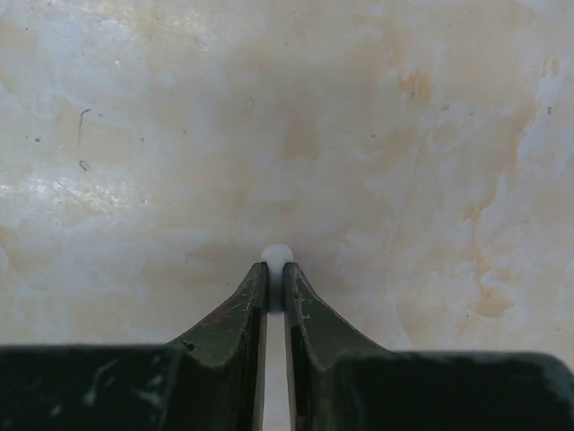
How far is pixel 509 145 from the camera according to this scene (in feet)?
0.529

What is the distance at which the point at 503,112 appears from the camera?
0.156 metres

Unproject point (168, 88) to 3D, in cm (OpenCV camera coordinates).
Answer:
(-4.0, -4.3, 13.1)

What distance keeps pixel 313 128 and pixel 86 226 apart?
0.091 metres

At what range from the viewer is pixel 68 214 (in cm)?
13.9

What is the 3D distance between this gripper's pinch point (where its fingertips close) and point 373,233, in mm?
45

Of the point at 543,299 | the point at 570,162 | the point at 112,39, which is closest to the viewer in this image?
the point at 112,39

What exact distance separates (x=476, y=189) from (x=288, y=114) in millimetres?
88

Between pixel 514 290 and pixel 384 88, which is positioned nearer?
pixel 384 88

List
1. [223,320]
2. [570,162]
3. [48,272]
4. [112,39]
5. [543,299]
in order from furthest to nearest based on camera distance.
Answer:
[543,299]
[570,162]
[48,272]
[112,39]
[223,320]

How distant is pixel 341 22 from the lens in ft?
0.440

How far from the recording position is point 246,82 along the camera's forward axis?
0.135 m

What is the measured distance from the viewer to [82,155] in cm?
13.3

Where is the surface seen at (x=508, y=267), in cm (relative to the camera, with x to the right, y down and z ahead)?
(10.4, 2.4, 18.2)

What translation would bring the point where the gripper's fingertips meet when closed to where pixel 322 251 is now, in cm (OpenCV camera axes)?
(1.9, -0.6, 1.3)

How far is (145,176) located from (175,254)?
32mm

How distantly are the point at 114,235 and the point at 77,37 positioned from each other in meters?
0.067

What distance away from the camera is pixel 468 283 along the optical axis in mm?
181

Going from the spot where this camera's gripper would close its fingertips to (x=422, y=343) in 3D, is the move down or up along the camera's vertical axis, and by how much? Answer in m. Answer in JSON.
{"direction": "down", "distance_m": 0.041}

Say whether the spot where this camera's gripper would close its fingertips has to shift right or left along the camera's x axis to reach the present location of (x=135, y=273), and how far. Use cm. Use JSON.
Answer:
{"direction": "left", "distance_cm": 5.5}

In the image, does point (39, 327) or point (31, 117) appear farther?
point (39, 327)

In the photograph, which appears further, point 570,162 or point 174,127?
point 570,162

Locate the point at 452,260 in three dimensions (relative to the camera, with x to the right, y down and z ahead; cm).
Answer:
(7.5, 2.1, 17.5)

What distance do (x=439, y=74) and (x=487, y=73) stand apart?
0.020 metres

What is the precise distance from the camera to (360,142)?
14.9 cm

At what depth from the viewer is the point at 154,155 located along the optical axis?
13.7 centimetres

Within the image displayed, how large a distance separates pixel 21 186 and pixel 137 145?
0.042 m
